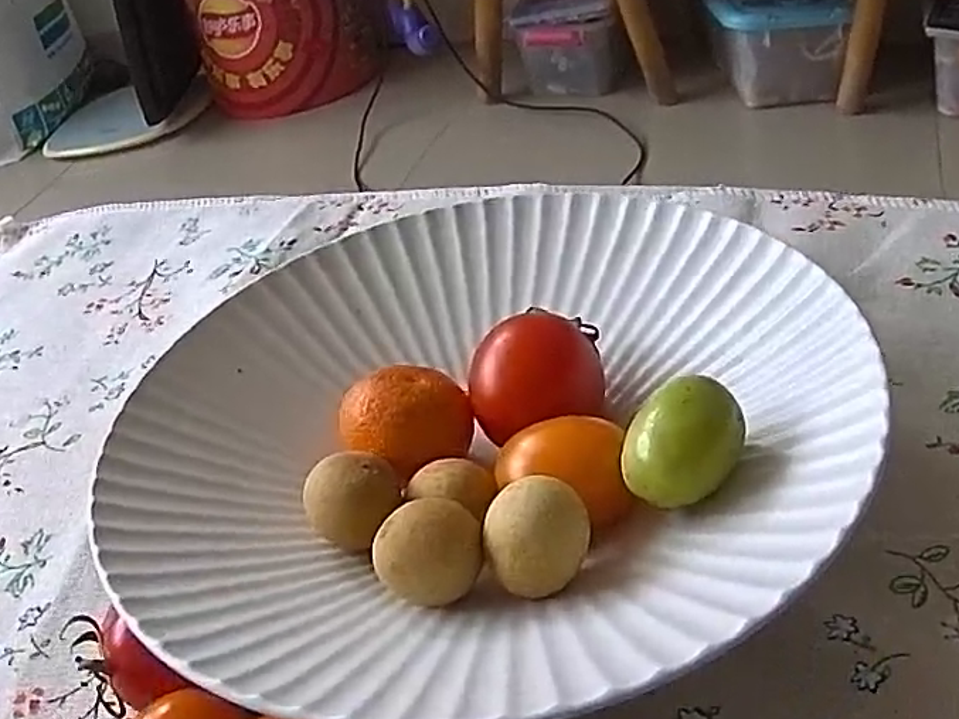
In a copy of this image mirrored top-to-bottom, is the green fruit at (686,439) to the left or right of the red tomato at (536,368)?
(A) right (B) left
A
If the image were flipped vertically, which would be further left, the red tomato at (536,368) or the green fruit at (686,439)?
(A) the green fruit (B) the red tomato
B
